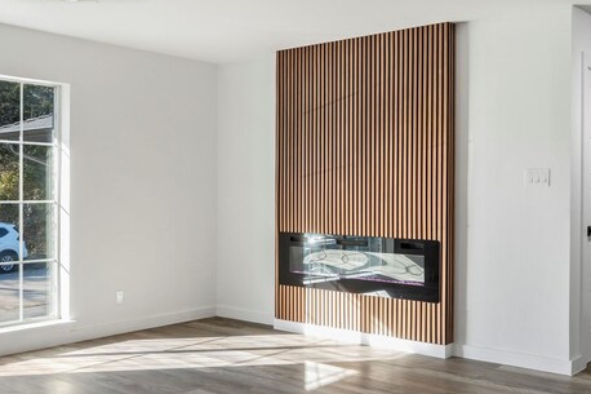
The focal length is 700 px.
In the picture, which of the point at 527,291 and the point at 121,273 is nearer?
the point at 527,291

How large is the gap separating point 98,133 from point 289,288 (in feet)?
7.53

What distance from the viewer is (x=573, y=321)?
17.2 feet

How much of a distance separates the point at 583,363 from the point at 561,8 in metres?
2.64

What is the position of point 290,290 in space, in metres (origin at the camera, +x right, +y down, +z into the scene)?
(-0.05, 0.88, 6.68)

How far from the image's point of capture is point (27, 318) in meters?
5.89

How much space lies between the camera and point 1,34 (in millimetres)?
5509

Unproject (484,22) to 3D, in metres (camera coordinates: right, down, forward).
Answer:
(1.49, -1.37, 5.57)

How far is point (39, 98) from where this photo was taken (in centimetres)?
598

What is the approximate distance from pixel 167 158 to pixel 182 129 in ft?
1.18

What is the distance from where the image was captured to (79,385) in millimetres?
4728

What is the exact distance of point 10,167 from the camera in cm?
577

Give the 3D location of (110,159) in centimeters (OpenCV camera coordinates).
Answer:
(-171, -35, 637)

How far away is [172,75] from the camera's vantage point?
6.92 m

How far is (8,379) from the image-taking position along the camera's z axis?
4.85m

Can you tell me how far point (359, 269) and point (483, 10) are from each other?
7.82 feet

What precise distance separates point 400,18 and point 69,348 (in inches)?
151

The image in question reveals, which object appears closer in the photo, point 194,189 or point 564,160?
point 564,160

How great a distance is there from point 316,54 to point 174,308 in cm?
286

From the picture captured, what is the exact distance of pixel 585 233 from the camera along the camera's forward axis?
5.46 metres
